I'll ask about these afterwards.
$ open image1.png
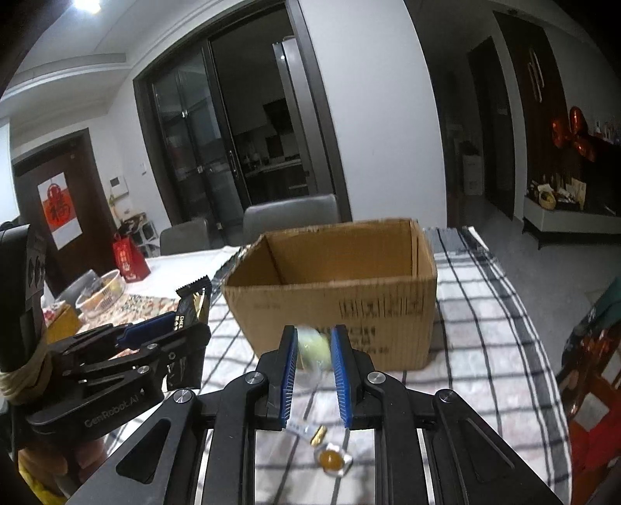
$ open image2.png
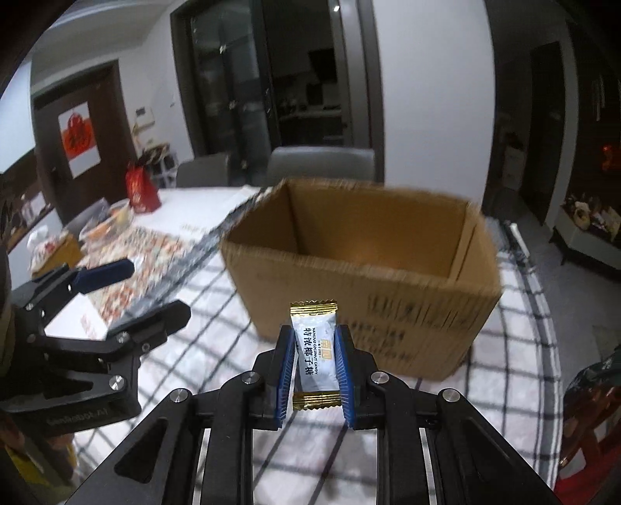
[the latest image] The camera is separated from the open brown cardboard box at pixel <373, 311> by 17.5 cm.
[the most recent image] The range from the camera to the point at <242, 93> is 132.9 cm.
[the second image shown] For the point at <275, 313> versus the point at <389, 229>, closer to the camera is the point at <275, 313>.
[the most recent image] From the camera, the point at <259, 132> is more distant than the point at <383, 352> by 131.0 cm.
